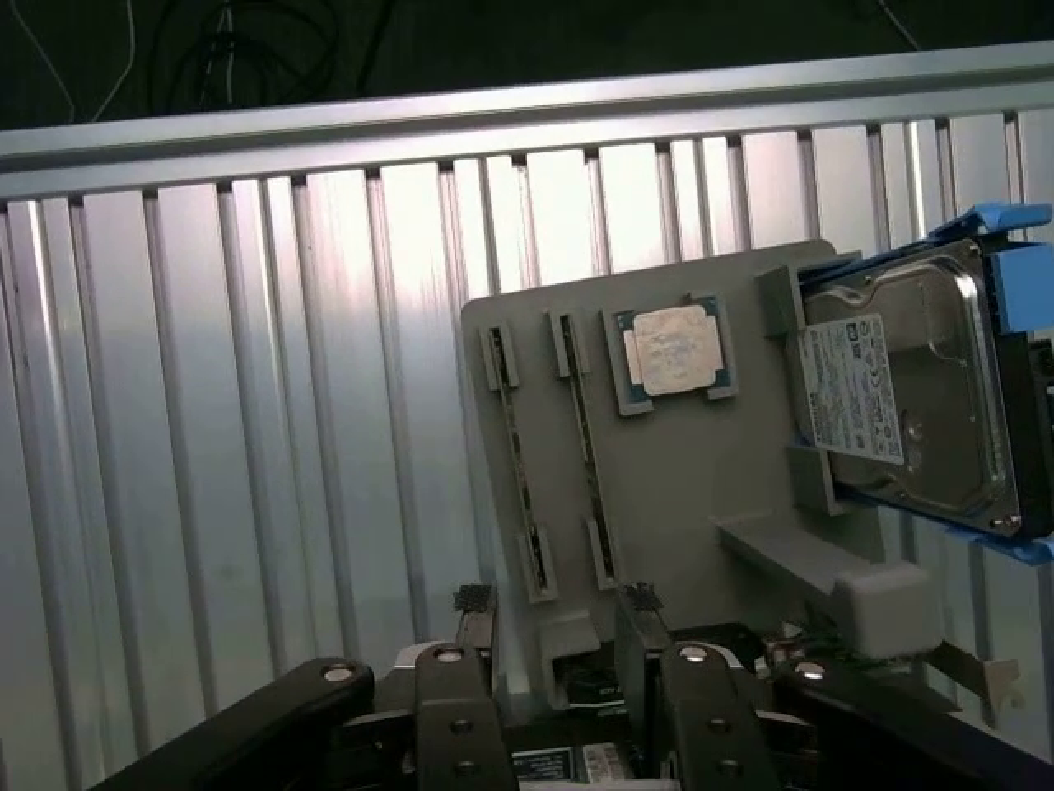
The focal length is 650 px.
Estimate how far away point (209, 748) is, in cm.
7.9
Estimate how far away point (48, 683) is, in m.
0.349
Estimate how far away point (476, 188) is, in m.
0.354
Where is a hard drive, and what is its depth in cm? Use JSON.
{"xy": [924, 399], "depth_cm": 23.7}
